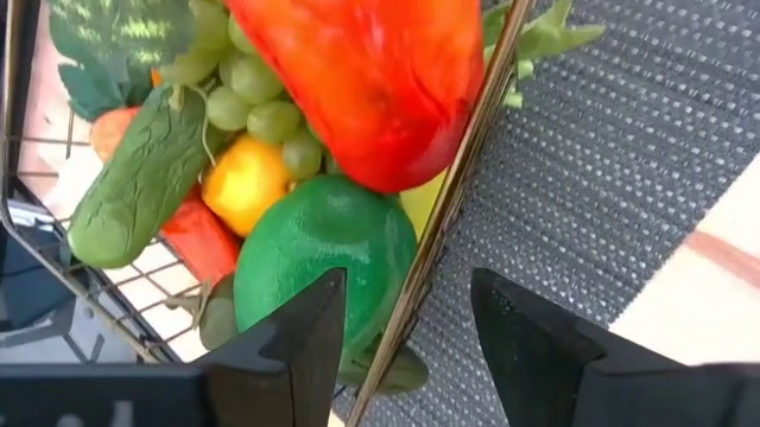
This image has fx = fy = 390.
the red pepper at column 375, row 61 depth estimate - 9.5 cm.
the cucumber at column 138, row 190 depth estimate - 16.1 cm.
the green fruit at column 336, row 224 depth estimate - 13.3 cm.
the green fruit at column 336, row 224 up/down from approach axis (gripper frame) - Up 0.6 cm.
the cucumber at column 138, row 190 left or right of hand - Left.
Wrist image vertical direction from the gripper axis for the red pepper at column 375, row 61 - Up.
